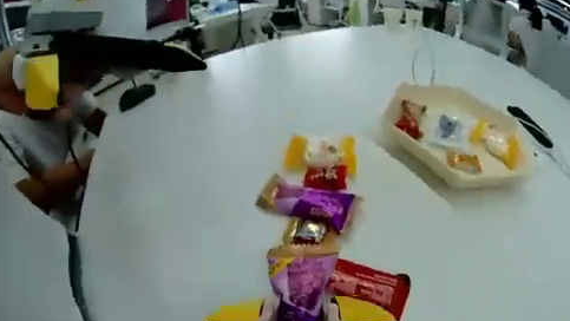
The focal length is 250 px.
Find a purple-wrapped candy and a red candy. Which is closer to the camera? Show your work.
Purple-wrapped candy: at (300, 270), depth ~ 12.5 cm
Red candy: at (318, 178), depth ~ 23.3 cm
Depths: 12.5 < 23.3
Closer: purple-wrapped candy
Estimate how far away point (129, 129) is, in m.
0.38
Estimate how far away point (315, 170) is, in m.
0.24
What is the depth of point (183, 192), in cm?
25.1
